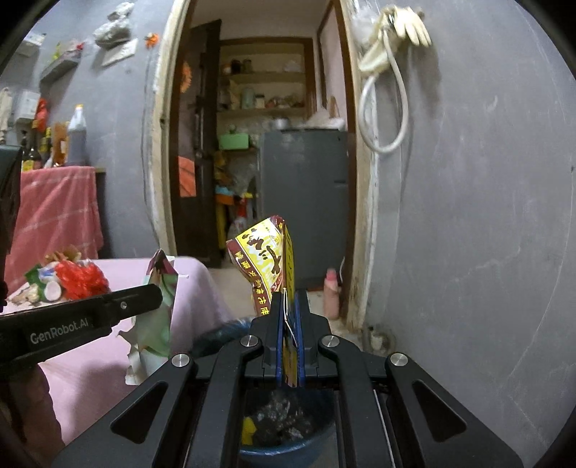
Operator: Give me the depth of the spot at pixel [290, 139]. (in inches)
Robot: 38.4 in
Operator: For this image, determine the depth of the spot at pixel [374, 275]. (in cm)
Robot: 77.7 cm
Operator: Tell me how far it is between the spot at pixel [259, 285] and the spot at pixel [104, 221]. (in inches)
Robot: 32.4 in
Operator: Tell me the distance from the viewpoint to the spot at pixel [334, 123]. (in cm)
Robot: 121.8 cm
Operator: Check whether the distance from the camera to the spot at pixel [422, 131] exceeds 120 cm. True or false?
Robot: false
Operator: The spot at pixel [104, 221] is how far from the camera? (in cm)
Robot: 62.3 cm
